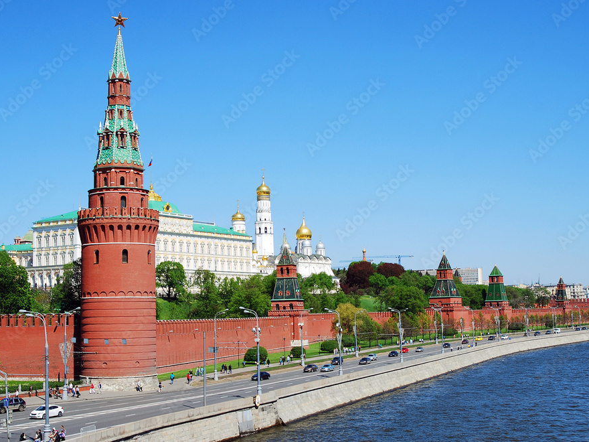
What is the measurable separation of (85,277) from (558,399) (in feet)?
126

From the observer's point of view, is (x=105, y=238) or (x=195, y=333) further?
(x=195, y=333)

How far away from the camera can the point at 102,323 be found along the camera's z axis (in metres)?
60.2

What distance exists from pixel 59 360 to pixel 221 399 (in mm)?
18813

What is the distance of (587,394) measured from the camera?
6567 cm

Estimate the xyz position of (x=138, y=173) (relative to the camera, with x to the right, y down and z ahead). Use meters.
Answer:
(-12.16, -3.69, 62.45)

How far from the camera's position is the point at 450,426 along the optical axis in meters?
51.2

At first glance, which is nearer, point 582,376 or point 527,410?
point 527,410

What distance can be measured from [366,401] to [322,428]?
12.2 metres

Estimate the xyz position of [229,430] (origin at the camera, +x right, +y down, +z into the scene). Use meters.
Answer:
(-3.75, 12.01, 45.87)

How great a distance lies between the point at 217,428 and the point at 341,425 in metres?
9.98

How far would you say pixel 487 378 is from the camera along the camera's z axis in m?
77.7

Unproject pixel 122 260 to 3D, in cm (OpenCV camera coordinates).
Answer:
(-1303, 302, 6067)

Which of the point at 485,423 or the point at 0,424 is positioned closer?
the point at 0,424

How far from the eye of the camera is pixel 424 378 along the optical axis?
7580 centimetres

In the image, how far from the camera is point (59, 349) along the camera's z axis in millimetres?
64863

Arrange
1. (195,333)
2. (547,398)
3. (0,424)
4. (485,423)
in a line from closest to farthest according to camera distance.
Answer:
(0,424) → (485,423) → (547,398) → (195,333)

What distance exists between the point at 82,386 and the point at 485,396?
3186 centimetres

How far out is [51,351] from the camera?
65.0 metres

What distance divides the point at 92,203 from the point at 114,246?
13.0 feet

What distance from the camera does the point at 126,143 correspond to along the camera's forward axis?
61.8 meters

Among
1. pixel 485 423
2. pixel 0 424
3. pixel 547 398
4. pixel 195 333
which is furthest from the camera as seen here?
pixel 195 333

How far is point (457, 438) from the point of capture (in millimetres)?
47600
